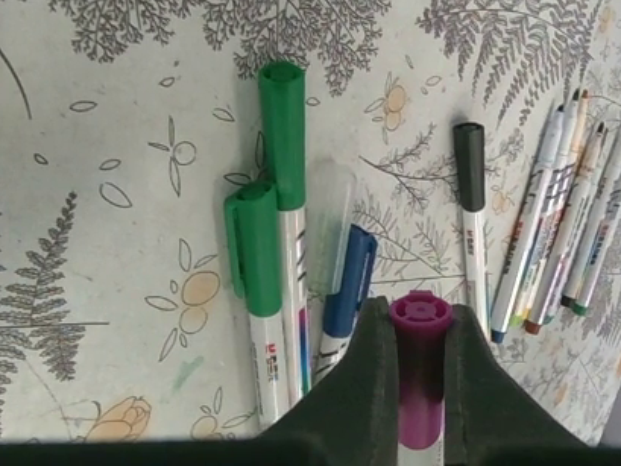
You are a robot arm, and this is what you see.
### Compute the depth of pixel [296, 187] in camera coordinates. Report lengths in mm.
196 mm.

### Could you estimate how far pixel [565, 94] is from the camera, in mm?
Estimated at 326 mm.

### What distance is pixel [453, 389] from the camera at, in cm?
It's roughly 9.1 cm from the lens.

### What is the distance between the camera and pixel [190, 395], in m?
0.210 m, roughly.

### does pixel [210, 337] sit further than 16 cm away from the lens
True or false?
true

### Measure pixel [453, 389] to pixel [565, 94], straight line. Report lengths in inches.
10.9 in or so.

